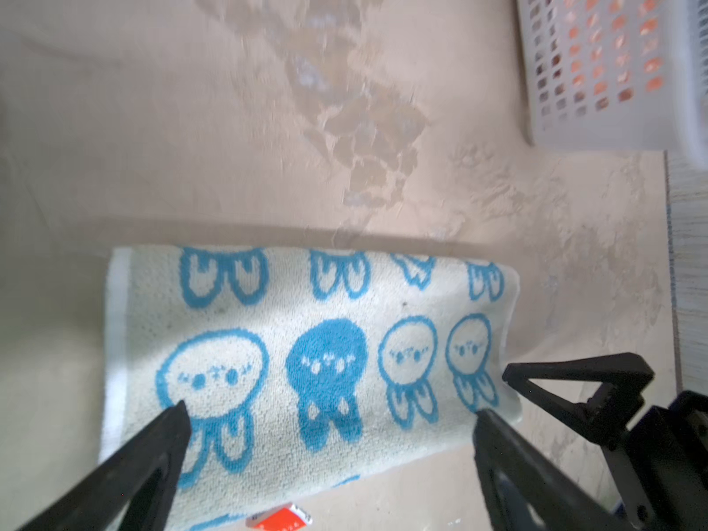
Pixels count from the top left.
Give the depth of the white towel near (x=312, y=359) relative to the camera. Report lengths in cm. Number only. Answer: 17
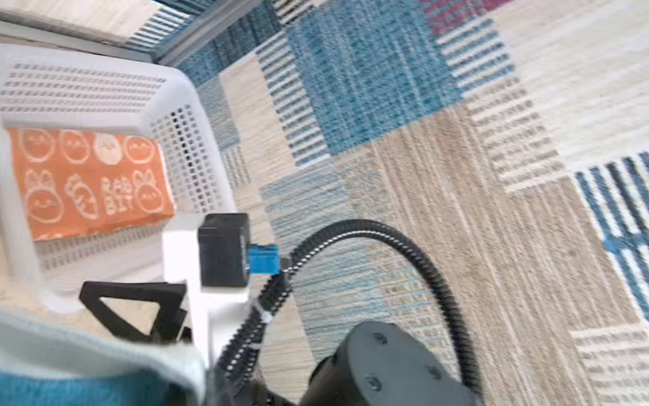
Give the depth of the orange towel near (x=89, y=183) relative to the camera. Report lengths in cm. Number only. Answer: 49
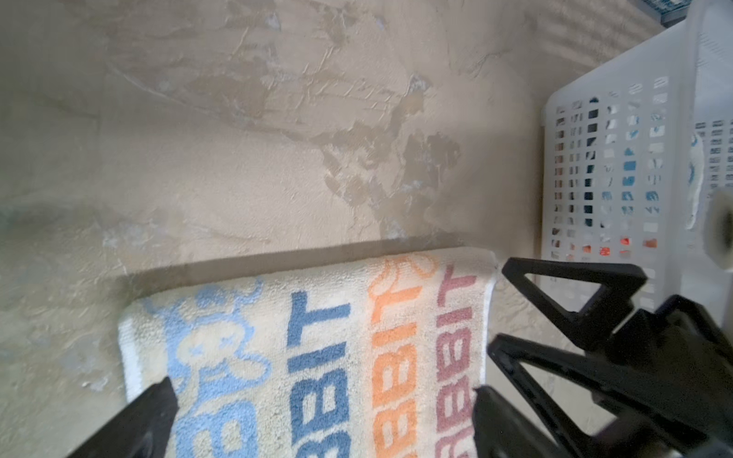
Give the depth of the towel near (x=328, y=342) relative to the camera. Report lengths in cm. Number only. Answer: 20
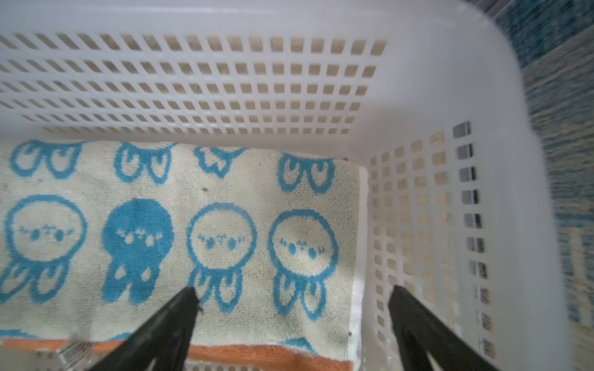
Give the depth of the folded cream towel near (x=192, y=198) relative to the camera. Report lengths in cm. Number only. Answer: 15
